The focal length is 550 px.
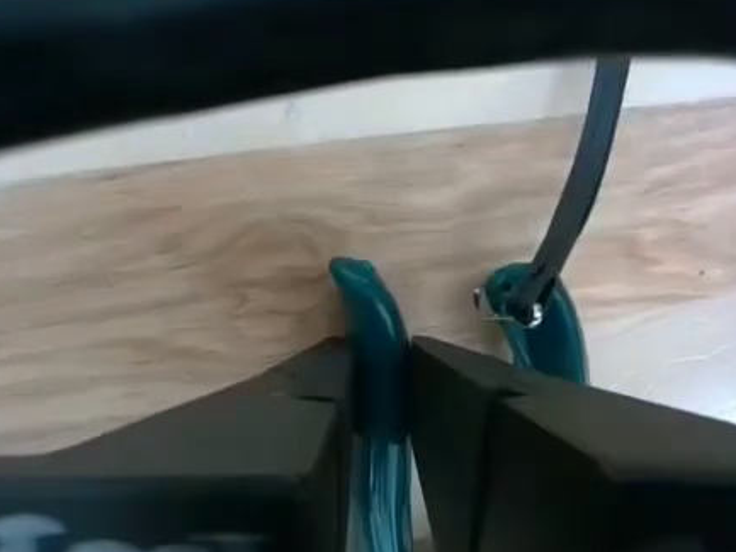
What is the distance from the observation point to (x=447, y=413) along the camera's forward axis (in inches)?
3.78

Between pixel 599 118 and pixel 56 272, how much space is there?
111 mm

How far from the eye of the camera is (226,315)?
10.3 cm

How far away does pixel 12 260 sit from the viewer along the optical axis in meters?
0.09

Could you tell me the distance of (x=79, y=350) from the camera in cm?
9.5

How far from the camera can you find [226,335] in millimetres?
104

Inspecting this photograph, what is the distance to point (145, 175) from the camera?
0.303 ft

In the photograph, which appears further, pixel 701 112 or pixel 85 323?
pixel 701 112

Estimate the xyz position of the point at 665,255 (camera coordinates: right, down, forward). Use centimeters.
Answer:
(6.8, -0.5, 13.2)

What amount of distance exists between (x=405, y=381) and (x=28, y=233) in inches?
2.91

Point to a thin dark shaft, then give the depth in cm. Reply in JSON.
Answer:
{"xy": [587, 163], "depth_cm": 12.0}

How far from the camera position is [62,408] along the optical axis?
9.6cm

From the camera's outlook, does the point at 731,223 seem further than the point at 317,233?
Yes

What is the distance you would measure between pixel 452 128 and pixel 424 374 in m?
0.05

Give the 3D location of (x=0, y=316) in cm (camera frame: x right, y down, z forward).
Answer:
(-6.3, 0.7, 8.9)

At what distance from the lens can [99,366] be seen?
3.80 inches

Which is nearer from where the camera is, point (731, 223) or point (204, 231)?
point (204, 231)
